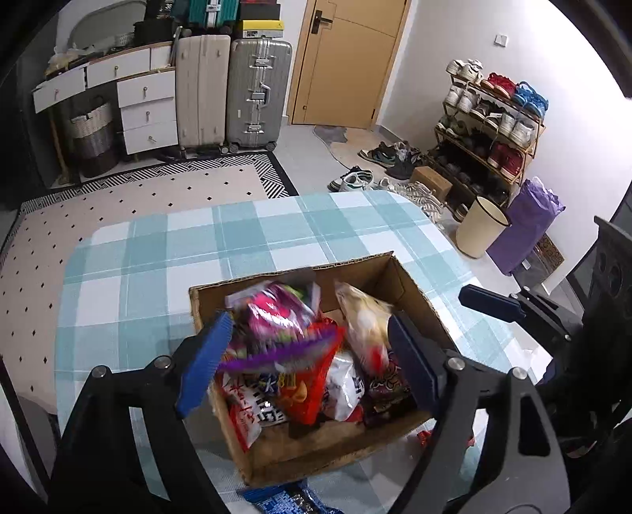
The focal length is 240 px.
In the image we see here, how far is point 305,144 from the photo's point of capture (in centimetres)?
167.6

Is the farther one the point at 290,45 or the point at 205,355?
the point at 290,45

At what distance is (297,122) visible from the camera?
1.943 meters

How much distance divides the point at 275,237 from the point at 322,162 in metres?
1.281

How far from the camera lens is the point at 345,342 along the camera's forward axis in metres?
0.199

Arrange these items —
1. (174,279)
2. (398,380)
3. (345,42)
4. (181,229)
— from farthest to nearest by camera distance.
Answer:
1. (345,42)
2. (181,229)
3. (174,279)
4. (398,380)

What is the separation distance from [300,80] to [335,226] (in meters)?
1.812

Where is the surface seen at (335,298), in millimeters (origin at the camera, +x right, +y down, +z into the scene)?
(27, 53, 255)

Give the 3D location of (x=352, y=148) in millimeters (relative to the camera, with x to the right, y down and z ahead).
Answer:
(338, -774, 1766)

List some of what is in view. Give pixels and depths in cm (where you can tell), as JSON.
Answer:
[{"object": "bin", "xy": [480, 225], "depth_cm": 103.2}, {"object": "cardboard box", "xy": [411, 284], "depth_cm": 22.1}, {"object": "tablecloth", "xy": [237, 237], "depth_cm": 35.2}, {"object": "blue snack pack", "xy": [284, 500]}]

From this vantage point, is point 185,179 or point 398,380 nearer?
point 398,380

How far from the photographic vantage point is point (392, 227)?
43.6cm

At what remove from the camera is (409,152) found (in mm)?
1693

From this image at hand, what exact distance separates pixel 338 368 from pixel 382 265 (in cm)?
11.5

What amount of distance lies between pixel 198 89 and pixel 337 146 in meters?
1.102

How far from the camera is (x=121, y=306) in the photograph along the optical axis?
236 millimetres

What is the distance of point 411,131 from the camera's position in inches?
74.93

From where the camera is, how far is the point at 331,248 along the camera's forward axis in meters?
0.371
